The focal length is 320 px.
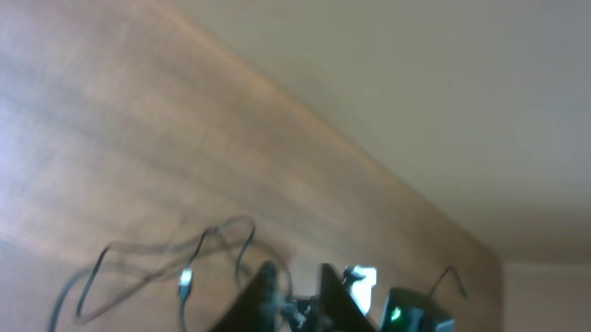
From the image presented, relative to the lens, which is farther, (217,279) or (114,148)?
(217,279)

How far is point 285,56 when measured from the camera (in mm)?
518

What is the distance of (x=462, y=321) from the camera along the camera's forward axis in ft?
2.474

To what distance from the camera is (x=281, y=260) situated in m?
0.507

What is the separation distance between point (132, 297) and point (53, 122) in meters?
0.225

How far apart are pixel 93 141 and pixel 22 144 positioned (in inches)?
2.59

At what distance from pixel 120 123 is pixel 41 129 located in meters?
0.082

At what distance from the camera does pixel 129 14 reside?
1.487 ft

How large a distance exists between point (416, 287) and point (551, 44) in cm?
52.0

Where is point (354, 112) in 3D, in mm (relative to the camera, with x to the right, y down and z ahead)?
(109, -98, 585)

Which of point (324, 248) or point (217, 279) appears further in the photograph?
point (324, 248)

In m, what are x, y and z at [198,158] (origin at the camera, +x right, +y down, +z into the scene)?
(-0.141, -0.011, 0.465)

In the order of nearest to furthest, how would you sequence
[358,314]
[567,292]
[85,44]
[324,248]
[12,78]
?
[358,314] < [12,78] < [85,44] < [324,248] < [567,292]

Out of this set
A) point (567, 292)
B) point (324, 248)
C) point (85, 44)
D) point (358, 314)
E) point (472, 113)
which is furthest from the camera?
point (567, 292)

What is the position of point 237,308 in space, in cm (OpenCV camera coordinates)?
(-1.2, 2.9, 6.4)

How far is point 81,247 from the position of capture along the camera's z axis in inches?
14.17

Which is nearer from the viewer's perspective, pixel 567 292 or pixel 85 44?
pixel 85 44

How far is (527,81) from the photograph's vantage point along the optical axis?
42.2 centimetres

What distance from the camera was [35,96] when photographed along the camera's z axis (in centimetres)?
36.7

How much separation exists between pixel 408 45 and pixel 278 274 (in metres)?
0.389

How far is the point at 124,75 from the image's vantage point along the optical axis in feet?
1.412

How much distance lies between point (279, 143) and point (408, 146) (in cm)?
26.1

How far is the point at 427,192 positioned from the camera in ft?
2.458
